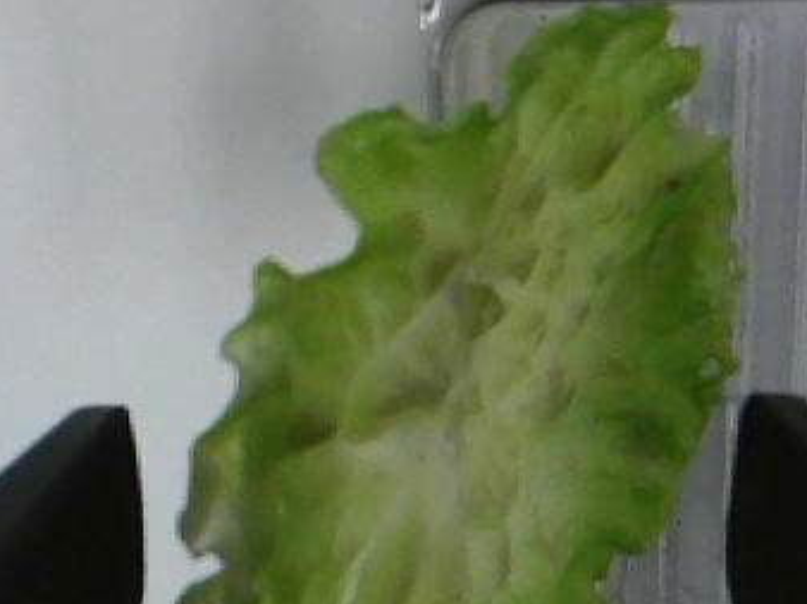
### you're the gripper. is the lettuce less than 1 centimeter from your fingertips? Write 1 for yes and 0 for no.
0

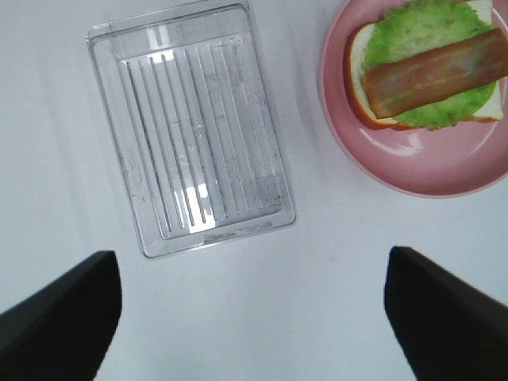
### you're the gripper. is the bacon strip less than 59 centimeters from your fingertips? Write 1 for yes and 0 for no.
1

